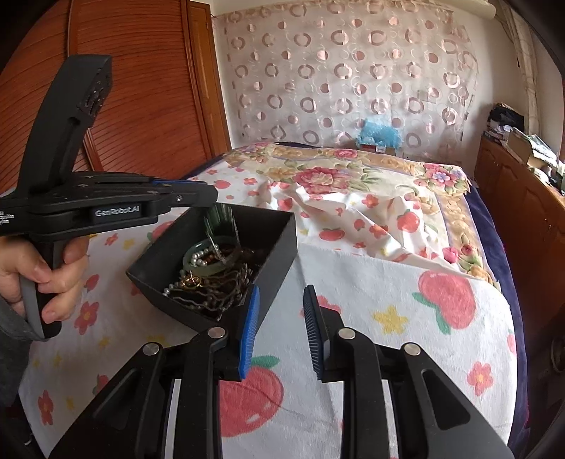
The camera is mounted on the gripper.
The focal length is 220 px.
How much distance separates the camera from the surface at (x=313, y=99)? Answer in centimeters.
The surface at (x=313, y=99) sits about 160.9 centimeters away.

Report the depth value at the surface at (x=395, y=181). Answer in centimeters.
The surface at (x=395, y=181) sits about 90.5 centimeters away.

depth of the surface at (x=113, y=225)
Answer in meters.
Estimated at 0.083 meters.

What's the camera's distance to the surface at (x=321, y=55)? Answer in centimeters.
Depth: 130.5 centimeters.

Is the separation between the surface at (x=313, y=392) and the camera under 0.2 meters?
yes

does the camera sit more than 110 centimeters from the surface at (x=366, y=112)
yes

